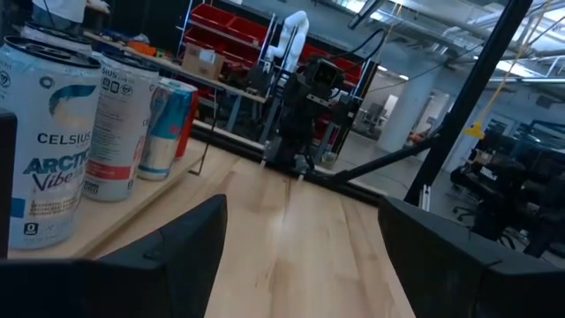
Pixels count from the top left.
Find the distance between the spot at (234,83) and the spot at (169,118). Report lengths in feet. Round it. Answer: Roughly 10ft in a straight line.
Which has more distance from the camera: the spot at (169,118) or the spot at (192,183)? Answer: The spot at (192,183) is farther.
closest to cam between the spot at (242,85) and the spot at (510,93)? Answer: The spot at (242,85), it seems.
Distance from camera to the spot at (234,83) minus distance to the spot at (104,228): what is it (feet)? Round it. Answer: It's 10ft deeper.
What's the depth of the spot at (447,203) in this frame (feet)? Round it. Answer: I'd estimate 14ft.
